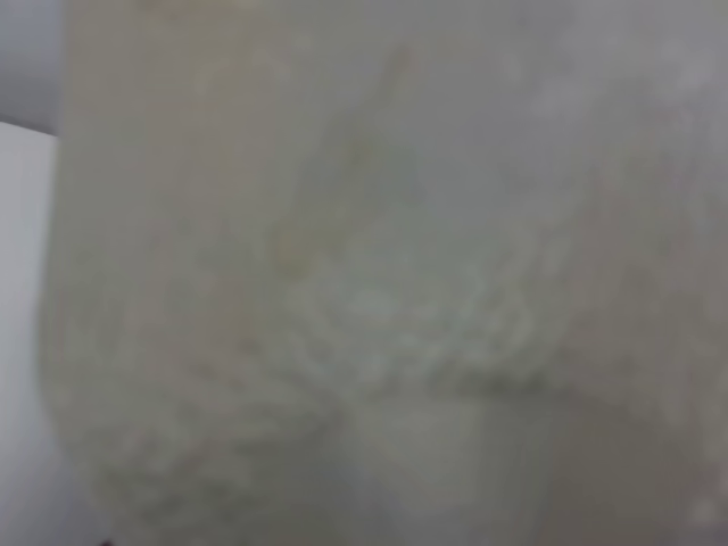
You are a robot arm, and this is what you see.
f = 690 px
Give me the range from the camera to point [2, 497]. Around 12.9 cm.
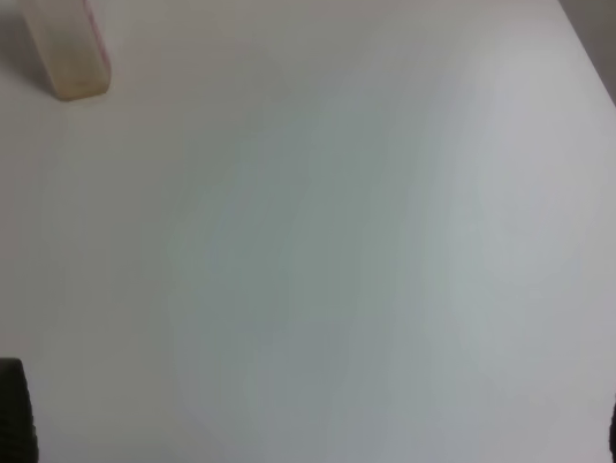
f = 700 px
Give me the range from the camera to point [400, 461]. Around 33.9 cm.
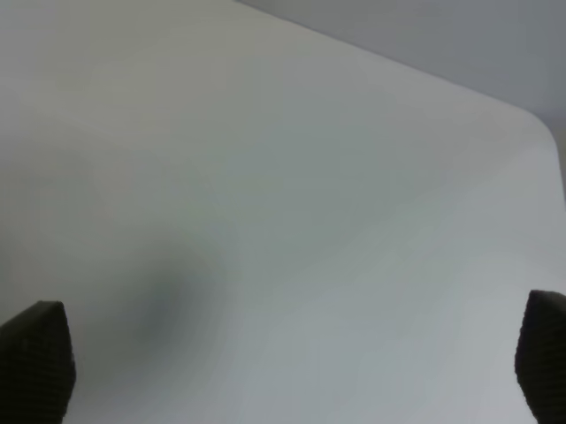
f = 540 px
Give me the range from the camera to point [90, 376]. Around 21.4 cm.
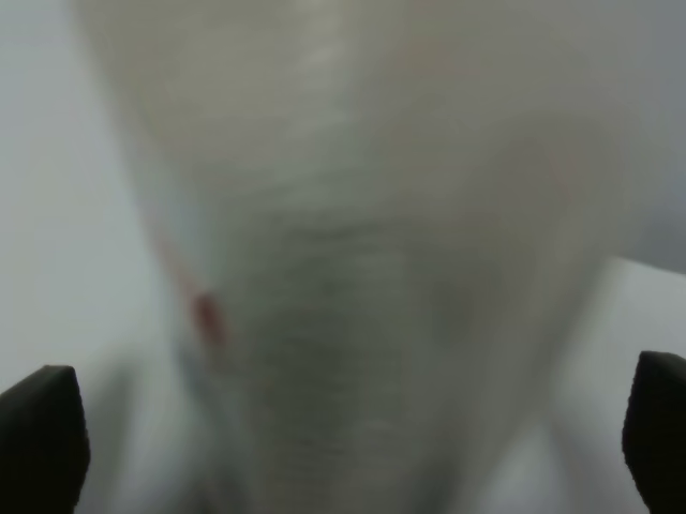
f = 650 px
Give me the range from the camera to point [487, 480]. Around 14.6 cm.
